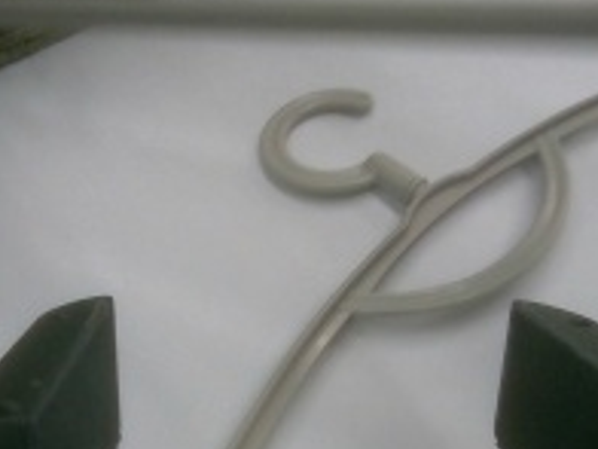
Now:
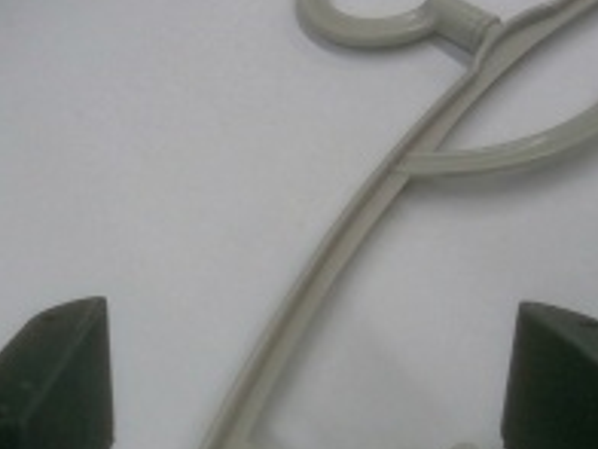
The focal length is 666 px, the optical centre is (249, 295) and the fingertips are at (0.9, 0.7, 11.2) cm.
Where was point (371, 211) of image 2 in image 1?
[320, 341]
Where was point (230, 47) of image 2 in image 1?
[201, 184]
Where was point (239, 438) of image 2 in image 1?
out of view
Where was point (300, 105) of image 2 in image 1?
[261, 241]
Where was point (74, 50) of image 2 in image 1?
[64, 176]
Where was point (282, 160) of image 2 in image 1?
[245, 290]
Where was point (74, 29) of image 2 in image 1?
[64, 156]
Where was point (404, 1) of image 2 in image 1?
[349, 157]
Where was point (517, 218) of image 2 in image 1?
[440, 351]
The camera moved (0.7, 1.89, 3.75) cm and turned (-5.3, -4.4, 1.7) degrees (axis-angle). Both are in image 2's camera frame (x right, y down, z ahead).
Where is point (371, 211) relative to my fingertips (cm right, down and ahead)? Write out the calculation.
Match in image 1: (320, 341)
Lens distortion: small
Corrected for the turn = (320, 341) rotated by (5.3, 4.4, -1.7) degrees = (373, 277)
Shift in y = 277 − 211 = 66 px
Pixels from centre = 277 − 295 = -18 px
Depth = (focal length × move down − pixels from centre × move ahead) / shift = (666 × 1.89 − (-18) × 3.75) / 66 = (1258.74 − (-67.5)) / 66 = 1326.24 / 66 = 20.1 cm
Right of the camera = (x − centre x) × depth / focal length = (371 − 249) × 20.1 / 666 = 3.7 cm
Down from the camera = (y − centre y) × depth / focal length = (211 − 295) × 20.1 / 666 = -2.5 cm
Offset = (right, down, depth) − fingertips = (3.7, -2.5, 20.1) − (0.9, 0.7, 11.2) = (2.8, -3.2, 8.9) cm
Between the fingers? no
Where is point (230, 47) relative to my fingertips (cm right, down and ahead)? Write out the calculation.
Match in image 1: (201, 184)
Lens distortion: small
Corrected for the turn = (201, 184) rotated by (5.3, 4.4, -1.7) degrees = (248, 121)
Shift in y = 121 − 47 = 74 px
Pixels from centre = 121 − 295 = -174 px
Depth = (focal length × move down − pixels from centre × move ahead) / shift = (666 × 1.89 − (-174) × 3.75) / 74 = (1258.74 − (-652.5)) / 74 = 1911.24 / 74 = 25.8 cm
Right of the camera = (x − centre x) × depth / focal length = (230 − 249) × 25.8 / 666 = -0.7 cm
Down from the camera = (y − centre y) × depth / focal length = (47 − 295) × 25.8 / 666 = -9.6 cm
Offset = (right, down, depth) − fingertips = (-0.7, -9.6, 25.8) − (0.9, 0.7, 11.2) = (-1.6, -10.3, 14.6) cm
Between the fingers? no
